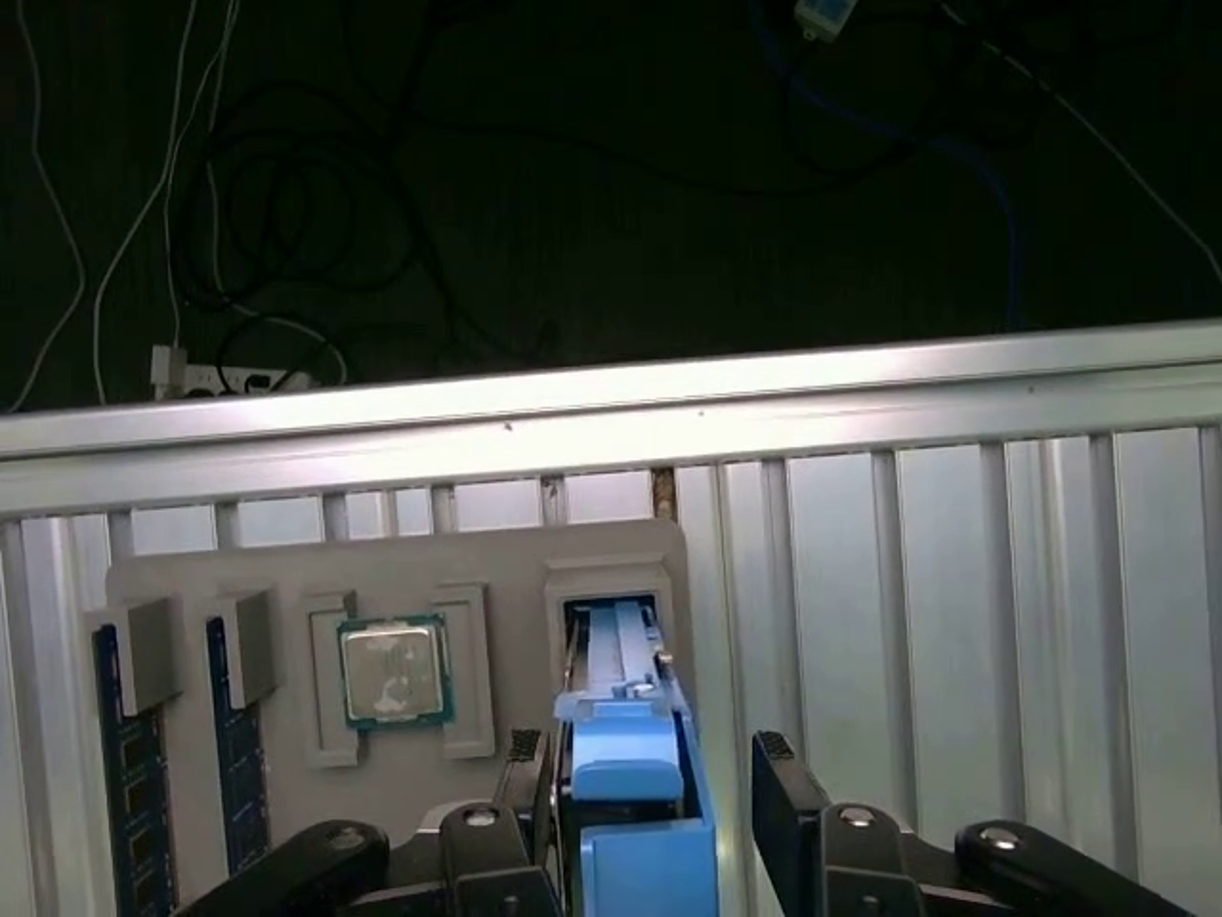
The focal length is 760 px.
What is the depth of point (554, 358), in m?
1.118
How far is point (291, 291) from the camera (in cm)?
112.2
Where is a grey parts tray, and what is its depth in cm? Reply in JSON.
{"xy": [289, 575], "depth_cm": 26.8}
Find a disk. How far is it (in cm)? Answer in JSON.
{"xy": [631, 767], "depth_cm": 12.1}
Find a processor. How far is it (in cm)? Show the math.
Position in the image: (396, 673)
Edges: (342, 676), (447, 667)
Apparent span = √((447 − 342)² + (676 − 667)²) = 105 px
True span ≈ 3.6 cm
Depth = focal length × true span ÷ apparent span = 760 × 3.6 ÷ 105 = 26.1 cm
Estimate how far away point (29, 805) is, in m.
0.277
